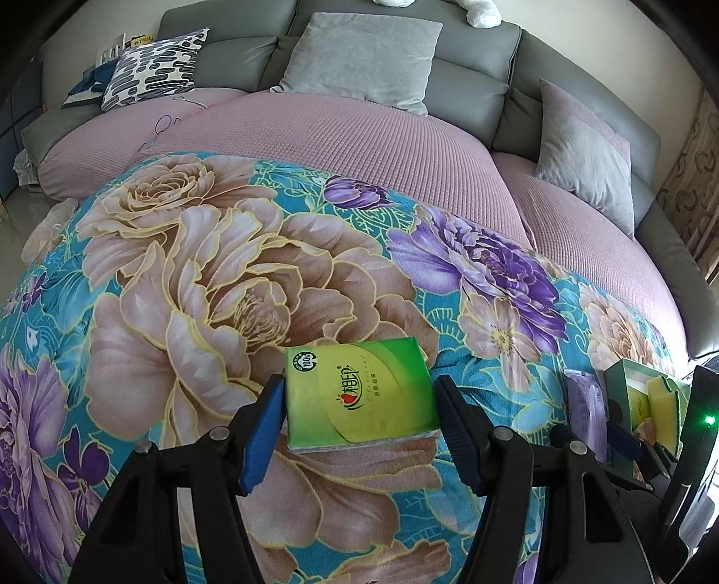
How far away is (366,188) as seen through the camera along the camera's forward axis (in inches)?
11.66

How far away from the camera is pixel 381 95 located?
521mm

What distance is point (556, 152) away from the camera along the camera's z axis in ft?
1.589

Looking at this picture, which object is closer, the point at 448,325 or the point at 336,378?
the point at 336,378

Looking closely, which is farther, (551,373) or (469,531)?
(551,373)

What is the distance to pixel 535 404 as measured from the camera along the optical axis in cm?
17.6

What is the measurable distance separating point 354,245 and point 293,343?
10.5 centimetres

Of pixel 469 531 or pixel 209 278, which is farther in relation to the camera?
pixel 209 278

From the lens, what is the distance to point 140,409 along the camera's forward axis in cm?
12.4

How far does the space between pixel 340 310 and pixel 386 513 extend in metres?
0.136

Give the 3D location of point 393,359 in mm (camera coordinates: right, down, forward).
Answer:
(15, 22, 118)

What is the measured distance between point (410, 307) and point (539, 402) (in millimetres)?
133

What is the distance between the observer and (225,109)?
420 millimetres

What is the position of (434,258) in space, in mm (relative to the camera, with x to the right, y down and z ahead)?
(70, -47, 244)

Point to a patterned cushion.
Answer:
(152,68)

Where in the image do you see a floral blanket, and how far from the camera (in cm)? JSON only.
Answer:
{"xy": [215, 252], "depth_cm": 19.6}

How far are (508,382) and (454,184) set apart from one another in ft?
0.965

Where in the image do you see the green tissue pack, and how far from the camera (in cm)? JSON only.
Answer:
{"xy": [359, 395], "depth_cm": 10.7}

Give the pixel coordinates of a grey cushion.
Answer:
(364, 59)

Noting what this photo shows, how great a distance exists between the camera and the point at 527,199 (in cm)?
46.4

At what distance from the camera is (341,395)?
107 millimetres
